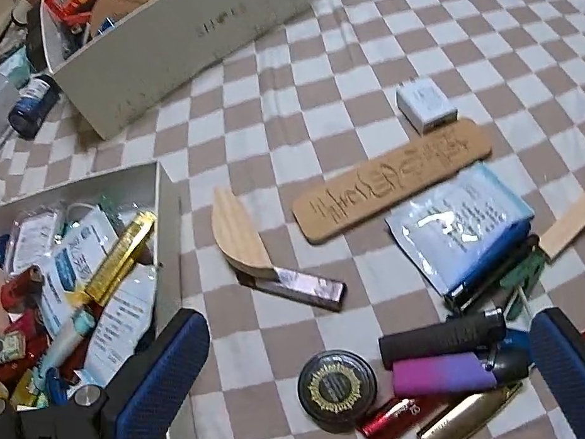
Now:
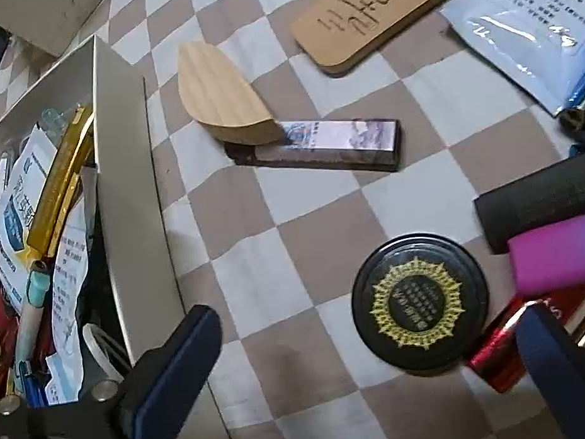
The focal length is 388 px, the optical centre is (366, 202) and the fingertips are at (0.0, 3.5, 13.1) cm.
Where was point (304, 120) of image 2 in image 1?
[289, 270]
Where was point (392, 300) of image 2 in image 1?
[321, 383]
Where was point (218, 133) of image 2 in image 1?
[233, 262]
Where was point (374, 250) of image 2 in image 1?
[316, 354]
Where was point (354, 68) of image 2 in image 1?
[326, 242]
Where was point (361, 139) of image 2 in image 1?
[321, 290]
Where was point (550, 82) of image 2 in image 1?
[442, 274]
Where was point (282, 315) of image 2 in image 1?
[253, 381]
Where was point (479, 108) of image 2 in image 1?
[396, 284]
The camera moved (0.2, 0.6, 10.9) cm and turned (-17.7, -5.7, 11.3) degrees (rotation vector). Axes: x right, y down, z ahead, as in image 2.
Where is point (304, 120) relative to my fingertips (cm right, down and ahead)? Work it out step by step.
Match in image 1: (289, 270)
Lens distortion: too large to triangulate
Depth ~ 16.1 cm
Right of the camera = (x - centre x) * depth / focal length = (304 - 366) * 16.1 / 388 = -2.6 cm
Down from the camera = (y - centre y) * depth / focal length = (120 - 202) * 16.1 / 388 = -3.4 cm
Offset = (right, down, depth) - fingertips = (-2.6, -3.4, 16.1) - (0.0, 3.5, 13.1) = (-2.6, -6.9, 3.0) cm
If I closed now, would that point be between the fingertips? no
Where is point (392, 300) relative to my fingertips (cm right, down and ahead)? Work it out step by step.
Match in image 1: (321, 383)
Lens distortion: too large to triangulate
Depth ~ 13.0 cm
Right of the camera = (x - centre x) * depth / focal length = (392 - 366) * 13.0 / 388 = 0.9 cm
Down from the camera = (y - centre y) * depth / focal length = (300 - 202) * 13.0 / 388 = 3.3 cm
Offset = (right, down, depth) - fingertips = (0.9, 3.3, 13.0) - (0.0, 3.5, 13.1) = (0.9, -0.2, -0.1) cm
If I closed now, would that point be between the fingertips? yes
